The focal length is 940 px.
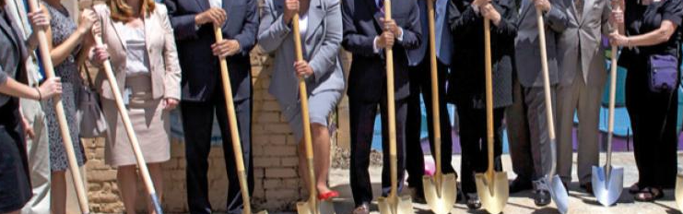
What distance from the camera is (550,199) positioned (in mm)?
6098

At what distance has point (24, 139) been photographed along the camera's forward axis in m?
4.45

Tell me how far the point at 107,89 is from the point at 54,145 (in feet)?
1.58

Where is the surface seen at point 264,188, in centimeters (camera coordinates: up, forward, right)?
(-55, 648, -51)

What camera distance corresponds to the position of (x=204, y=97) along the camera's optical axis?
574 centimetres

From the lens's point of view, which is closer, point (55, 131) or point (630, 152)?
point (55, 131)

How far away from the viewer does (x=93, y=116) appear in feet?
17.9

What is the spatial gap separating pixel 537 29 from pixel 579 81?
20.5 inches

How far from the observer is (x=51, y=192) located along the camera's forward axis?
5350 mm

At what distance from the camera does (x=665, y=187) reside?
645 cm

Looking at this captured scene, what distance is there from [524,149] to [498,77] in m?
0.67

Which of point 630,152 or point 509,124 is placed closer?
point 509,124

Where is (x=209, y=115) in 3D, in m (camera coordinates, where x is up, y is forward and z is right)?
(-0.05, 5.85, -0.79)

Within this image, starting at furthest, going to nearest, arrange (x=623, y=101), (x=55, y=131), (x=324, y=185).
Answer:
(x=623, y=101)
(x=324, y=185)
(x=55, y=131)

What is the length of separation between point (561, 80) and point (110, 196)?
3.13m

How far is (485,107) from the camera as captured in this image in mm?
6133

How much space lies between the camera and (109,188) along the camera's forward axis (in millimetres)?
6529

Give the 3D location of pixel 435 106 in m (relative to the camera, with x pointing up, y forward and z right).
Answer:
(0.00, 6.03, 0.61)

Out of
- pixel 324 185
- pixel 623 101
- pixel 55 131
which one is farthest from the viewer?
pixel 623 101

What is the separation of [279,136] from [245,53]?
31.6 inches

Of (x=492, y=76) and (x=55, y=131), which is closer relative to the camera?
(x=55, y=131)

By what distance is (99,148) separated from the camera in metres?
6.48

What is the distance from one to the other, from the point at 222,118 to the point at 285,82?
435mm
